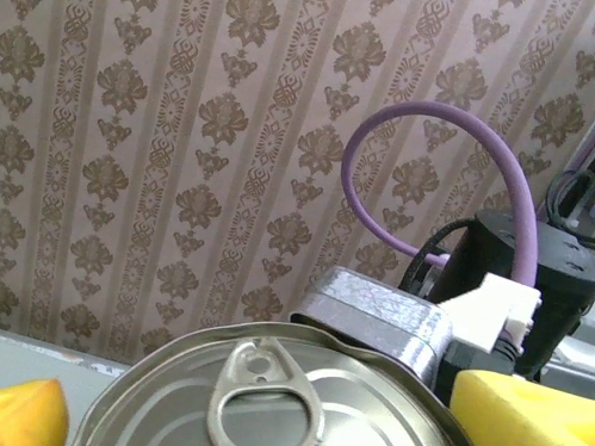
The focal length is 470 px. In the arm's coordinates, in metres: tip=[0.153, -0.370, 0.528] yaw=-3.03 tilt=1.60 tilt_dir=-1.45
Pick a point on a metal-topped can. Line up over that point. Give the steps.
Metal-topped can: at (249, 417)
Spot straight below the gripper: (258, 398)
Error right in the image ≈ -0.002 m
Error up in the image ≈ -0.006 m
Image right, in the arm's axes = (cos(yaw), sin(yaw)) = (cos(-3.03), sin(-3.03)) = (-0.994, -0.111)
Image up, in the arm's axes = (-sin(yaw), cos(yaw)) = (0.111, -0.994)
Move = error right × image right + error up × image up = -0.002 × (-0.994, -0.111) + (-0.006) × (0.111, -0.994) = (0.001, 0.006) m
Target = tip + move = (0.153, -0.370) + (0.001, 0.006) = (0.154, -0.364) m
Distance to move = √(0.001² + 0.006²) = 0.006 m
Already lined up (within 0.02 m)? 0.006 < 0.02, so yes
